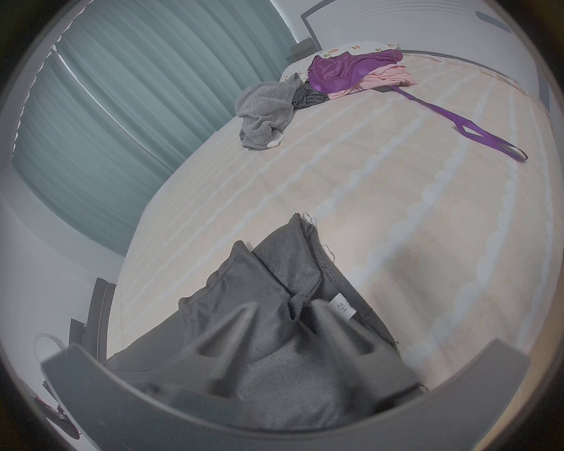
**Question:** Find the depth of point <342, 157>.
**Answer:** 18.8 centimeters

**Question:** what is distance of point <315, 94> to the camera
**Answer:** 32.7 centimeters

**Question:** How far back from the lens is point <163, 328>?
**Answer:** 17.7 centimeters

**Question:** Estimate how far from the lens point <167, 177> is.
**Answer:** 134.1 centimeters

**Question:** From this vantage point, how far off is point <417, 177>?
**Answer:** 12.2 centimeters

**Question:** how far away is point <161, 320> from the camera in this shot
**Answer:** 20.7 centimeters

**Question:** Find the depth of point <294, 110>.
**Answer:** 38.0 centimeters

